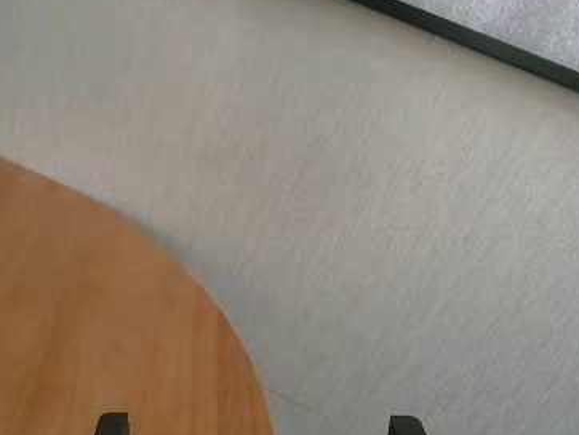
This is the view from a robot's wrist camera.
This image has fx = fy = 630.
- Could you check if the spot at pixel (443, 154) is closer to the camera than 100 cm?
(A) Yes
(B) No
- A
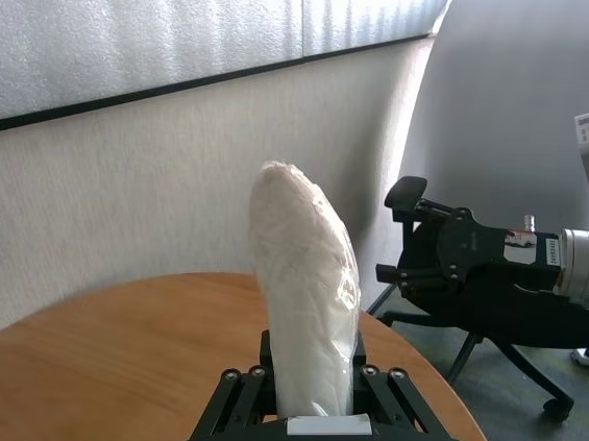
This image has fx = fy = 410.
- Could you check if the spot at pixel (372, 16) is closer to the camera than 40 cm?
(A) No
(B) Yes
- A
